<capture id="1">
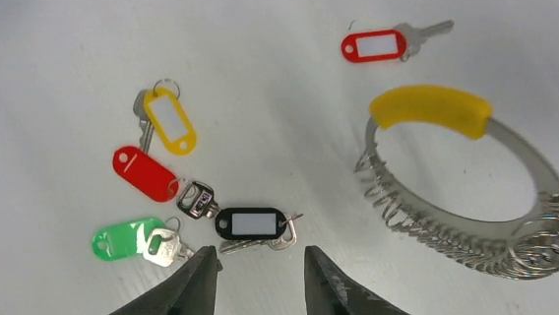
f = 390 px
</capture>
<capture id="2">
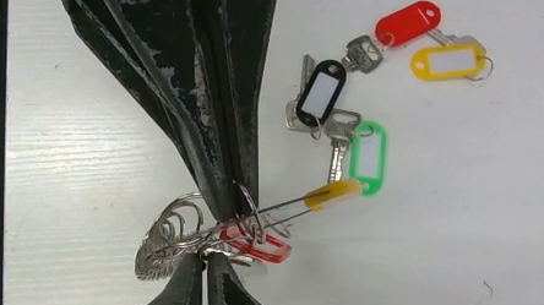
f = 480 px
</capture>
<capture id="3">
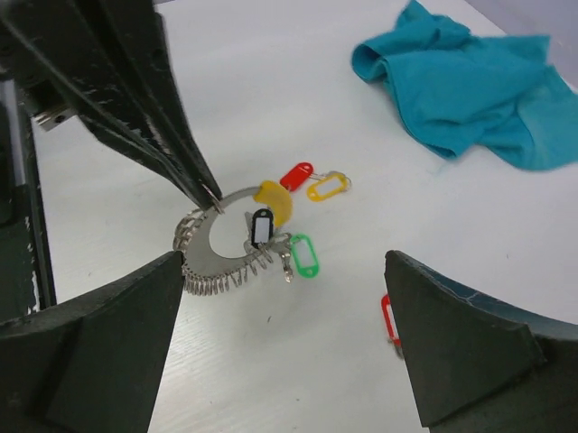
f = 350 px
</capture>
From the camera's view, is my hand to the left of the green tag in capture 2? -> yes
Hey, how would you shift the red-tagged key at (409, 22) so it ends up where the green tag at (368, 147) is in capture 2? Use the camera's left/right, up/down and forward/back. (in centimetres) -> left: 3.0 centimeters, down: 8.4 centimeters, back: 0.6 centimeters
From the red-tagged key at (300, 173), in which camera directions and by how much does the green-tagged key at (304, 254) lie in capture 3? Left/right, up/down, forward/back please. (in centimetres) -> right: 0.2 centimeters, down: 8.8 centimeters, back: 4.7 centimeters
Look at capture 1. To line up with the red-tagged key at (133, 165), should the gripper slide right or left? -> left
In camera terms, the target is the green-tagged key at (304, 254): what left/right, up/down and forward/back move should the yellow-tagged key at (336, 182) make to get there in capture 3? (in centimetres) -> left: 3.8 centimeters, down: 7.7 centimeters, back: 4.1 centimeters
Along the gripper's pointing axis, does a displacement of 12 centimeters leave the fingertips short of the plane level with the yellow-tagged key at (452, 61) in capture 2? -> yes
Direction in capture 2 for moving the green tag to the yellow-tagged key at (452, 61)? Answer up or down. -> up
